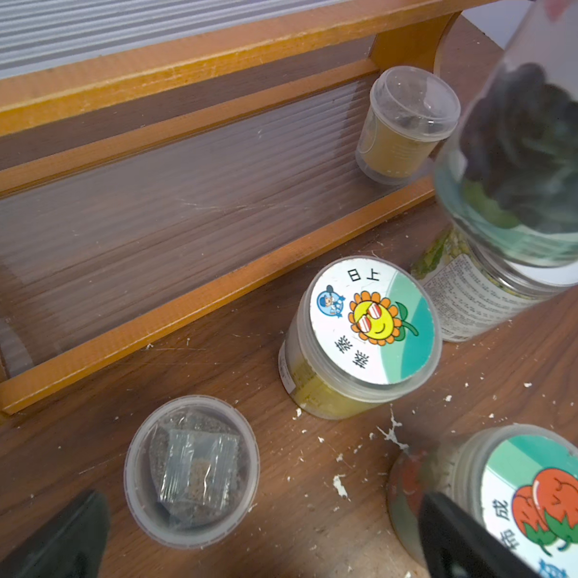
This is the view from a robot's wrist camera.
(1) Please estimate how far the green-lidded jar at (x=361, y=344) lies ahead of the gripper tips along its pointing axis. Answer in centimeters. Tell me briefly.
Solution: 9.4cm from the fingertips.
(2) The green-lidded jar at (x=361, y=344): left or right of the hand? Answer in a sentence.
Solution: For the green-lidded jar at (x=361, y=344), it's right.
